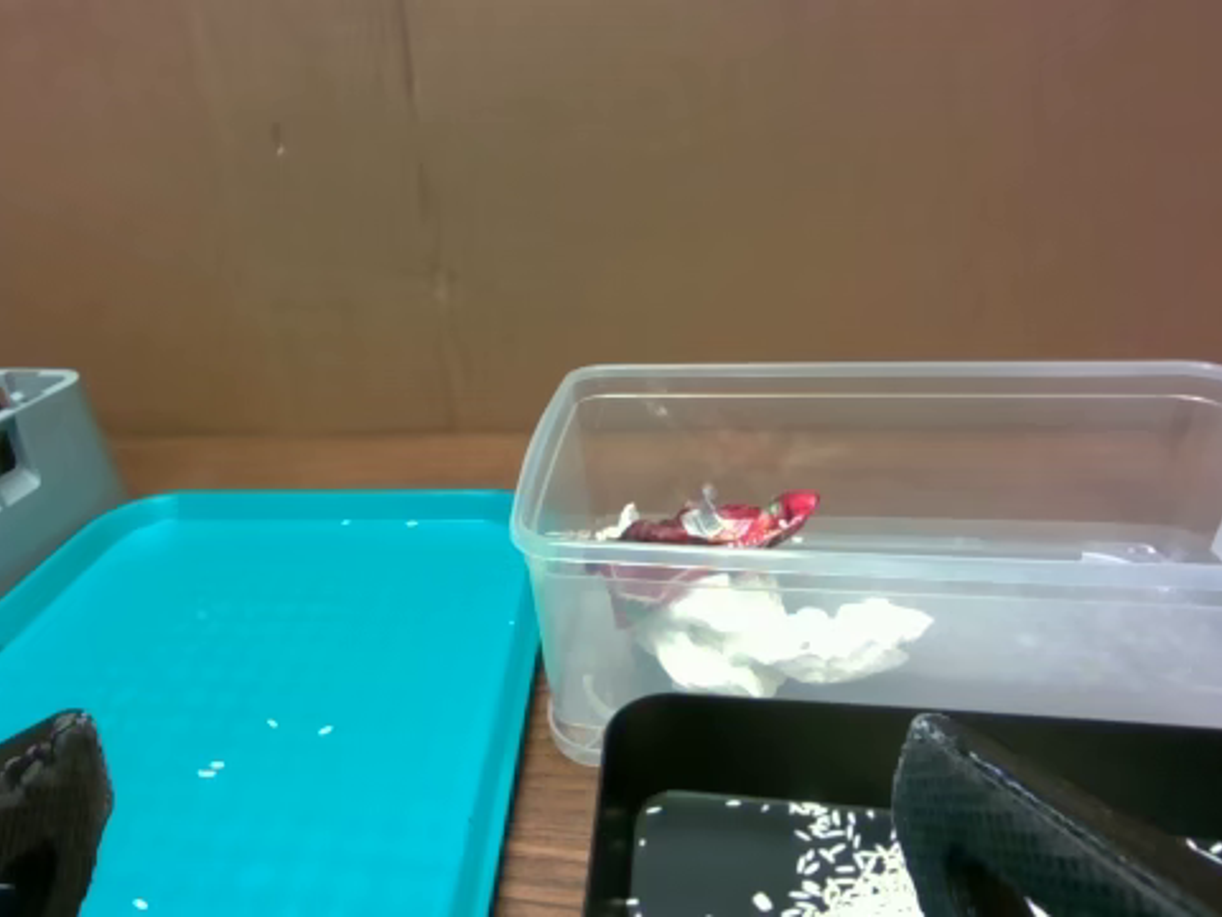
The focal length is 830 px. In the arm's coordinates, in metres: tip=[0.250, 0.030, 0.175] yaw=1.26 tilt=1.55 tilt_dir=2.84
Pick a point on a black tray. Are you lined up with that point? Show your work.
Black tray: at (716, 760)
Spot straight below the gripper: below the picture
Gap right in the picture ≈ 0.067 m
Gap up in the picture ≈ 0.160 m
Picture right, in the arm's axes = (cos(yaw), sin(yaw)) = (cos(1.26), sin(1.26)) = (0.306, 0.952)
Picture up, in the arm's axes = (-sin(yaw), cos(yaw)) = (-0.952, 0.306)
Move = gap right × picture right + gap up × picture up = 0.067 × (0.306, 0.952) + 0.160 × (-0.952, 0.306) = (-0.132, 0.113) m
Goal = tip + move = (0.250, 0.030) + (-0.132, 0.113) = (0.118, 0.143) m
Distance to move = √((-0.132)² + 0.113²) = 0.174 m
Lined up (within 0.02 m)? 0.174 ≥ 0.02, so no
